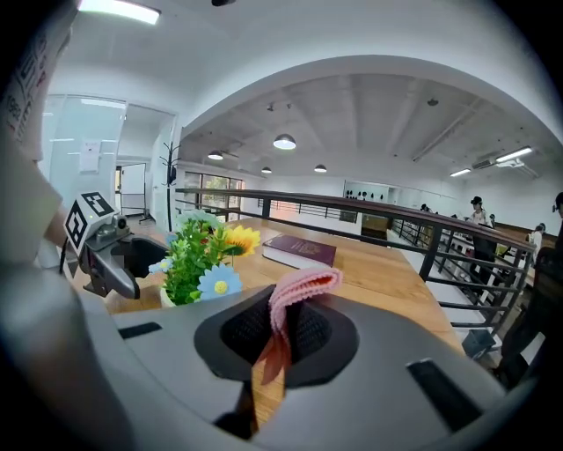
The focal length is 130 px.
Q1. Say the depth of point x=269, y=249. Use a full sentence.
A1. The depth of point x=269, y=249 is 41.4 cm.

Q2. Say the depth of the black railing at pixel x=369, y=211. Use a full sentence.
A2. The depth of the black railing at pixel x=369, y=211 is 72.1 cm.

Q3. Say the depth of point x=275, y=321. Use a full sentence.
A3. The depth of point x=275, y=321 is 8.1 cm.

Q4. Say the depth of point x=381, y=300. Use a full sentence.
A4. The depth of point x=381, y=300 is 24.5 cm.

